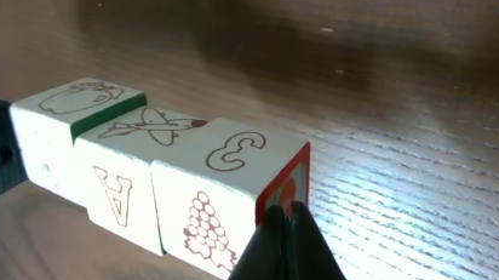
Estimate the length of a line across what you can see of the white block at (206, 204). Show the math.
True size ≈ 4.3 cm
Endpoints: (163, 245), (282, 133)
Size in pixels = √((282 - 163)² + (245 - 133)²) = 163 px
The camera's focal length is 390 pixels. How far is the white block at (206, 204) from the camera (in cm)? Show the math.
Distance = focal length × true size / size in pixels = 390 × 4.3 / 163 = 10.3 cm
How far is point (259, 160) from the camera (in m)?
0.098
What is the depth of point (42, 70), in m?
0.261
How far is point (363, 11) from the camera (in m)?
0.153
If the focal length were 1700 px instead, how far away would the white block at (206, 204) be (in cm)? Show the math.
Distance = focal length × true size / size in pixels = 1700 × 4.3 / 163 = 44.8 cm
